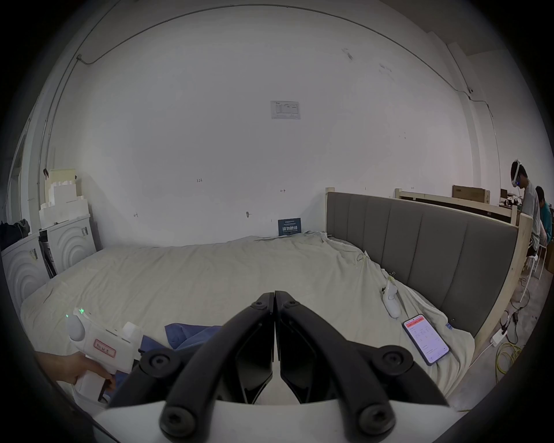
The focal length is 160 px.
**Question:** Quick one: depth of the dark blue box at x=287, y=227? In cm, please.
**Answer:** About 125.7cm from the camera.

